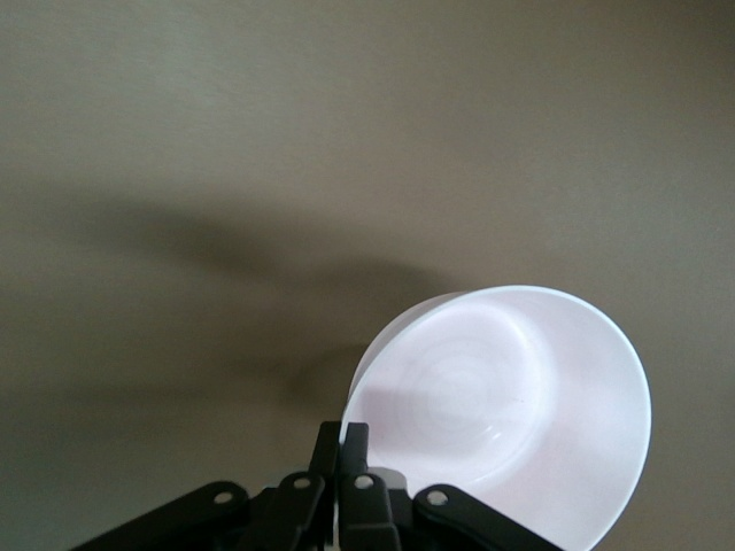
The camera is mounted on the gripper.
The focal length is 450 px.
Q: How far away does pixel (402,532) sit from the point where this was shot, in cm?
A: Approx. 10.6 cm.
Q: Tell me the distance from the camera to pixel (550,82). Report lengths in cm.
A: Approx. 27.4 cm.
Q: Could you estimate how far pixel (318,247) is from the camera, in cm?
A: Approx. 25.9 cm.
Q: Distance of pixel (565,53) from the lens, in cm?
A: Approx. 27.3 cm.
Q: In this image, is pixel (363,507) over 20 cm away from the camera? True or false?
A: False.
Q: Nearer to camera: pixel (469,301), or pixel (572,201)?
A: Pixel (469,301).
